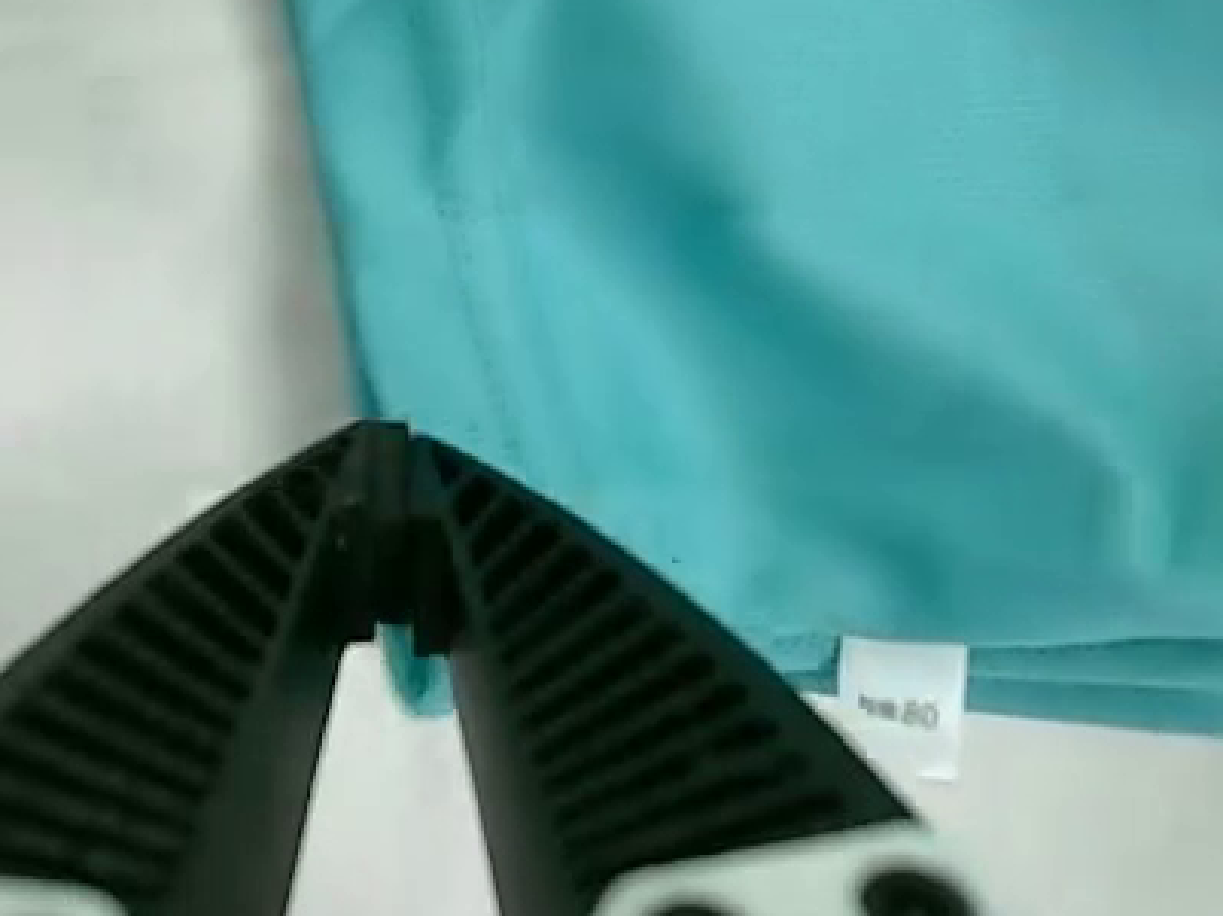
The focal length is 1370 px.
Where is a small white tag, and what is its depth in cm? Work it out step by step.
Position in the image: (898, 704)
Opposite edges: (841, 706), (965, 714)
Size in the image = √((965 - 841)² + (714 - 706)²) = 124 px
True size ≈ 1.6 cm
Depth = focal length · true size / size in the image = 1370 · 1.6 / 124 = 17.7 cm
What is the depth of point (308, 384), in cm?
16.8
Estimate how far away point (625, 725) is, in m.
0.091
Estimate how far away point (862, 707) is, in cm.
17.5
